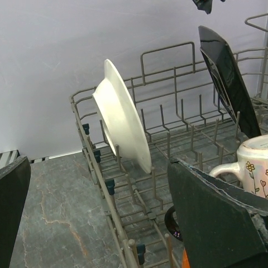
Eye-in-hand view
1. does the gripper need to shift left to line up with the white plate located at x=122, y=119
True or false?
false
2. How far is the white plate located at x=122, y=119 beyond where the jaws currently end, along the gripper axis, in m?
That'd be 0.156 m.
